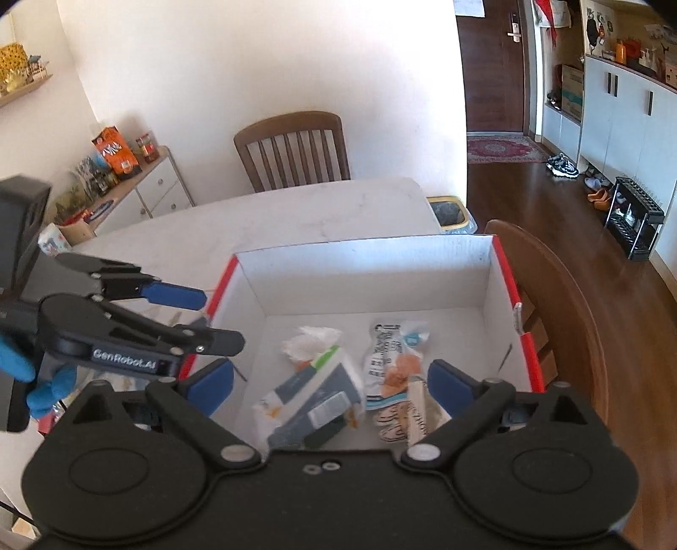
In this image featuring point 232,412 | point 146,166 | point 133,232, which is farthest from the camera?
point 146,166

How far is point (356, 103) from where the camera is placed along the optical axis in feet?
3.48

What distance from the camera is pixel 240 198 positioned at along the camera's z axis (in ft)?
2.24

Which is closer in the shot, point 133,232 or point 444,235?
point 444,235

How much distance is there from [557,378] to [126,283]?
457mm

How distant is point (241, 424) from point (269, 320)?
0.470 ft

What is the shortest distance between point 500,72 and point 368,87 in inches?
81.31

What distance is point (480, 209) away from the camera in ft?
5.64

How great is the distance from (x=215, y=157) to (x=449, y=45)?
3.546 feet

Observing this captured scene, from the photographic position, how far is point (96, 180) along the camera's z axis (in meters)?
1.02

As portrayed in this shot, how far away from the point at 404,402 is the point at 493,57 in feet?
9.92

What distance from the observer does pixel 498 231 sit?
16.40 inches

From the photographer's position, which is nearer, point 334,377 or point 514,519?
point 514,519

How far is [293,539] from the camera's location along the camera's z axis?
0.113 feet

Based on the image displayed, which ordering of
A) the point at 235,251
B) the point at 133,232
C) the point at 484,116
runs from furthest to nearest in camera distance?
the point at 484,116 → the point at 133,232 → the point at 235,251

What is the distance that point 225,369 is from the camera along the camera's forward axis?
0.402 feet

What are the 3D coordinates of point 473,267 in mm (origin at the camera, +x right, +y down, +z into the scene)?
(145, -22, 300)

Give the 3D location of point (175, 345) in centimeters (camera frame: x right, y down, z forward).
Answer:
(-9.0, 3.3, 16.5)

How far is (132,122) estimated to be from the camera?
109.9 centimetres

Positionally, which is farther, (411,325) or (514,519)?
(411,325)

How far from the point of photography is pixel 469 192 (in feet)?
6.10

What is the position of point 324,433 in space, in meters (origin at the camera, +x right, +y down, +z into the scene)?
(-0.006, 0.117, 0.236)

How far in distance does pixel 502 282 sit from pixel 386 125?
3.553ft
